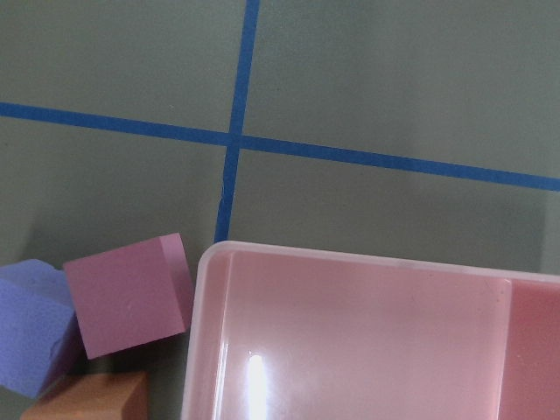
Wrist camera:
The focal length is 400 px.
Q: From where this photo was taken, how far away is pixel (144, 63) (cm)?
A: Around 30 cm.
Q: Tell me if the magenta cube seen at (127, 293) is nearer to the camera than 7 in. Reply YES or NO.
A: NO.
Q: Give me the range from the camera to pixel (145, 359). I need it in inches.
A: Around 12 in.
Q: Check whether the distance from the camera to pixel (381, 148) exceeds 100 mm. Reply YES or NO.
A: YES.
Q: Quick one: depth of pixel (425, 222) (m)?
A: Around 0.31 m.
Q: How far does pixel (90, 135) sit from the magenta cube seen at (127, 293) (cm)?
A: Around 13 cm.
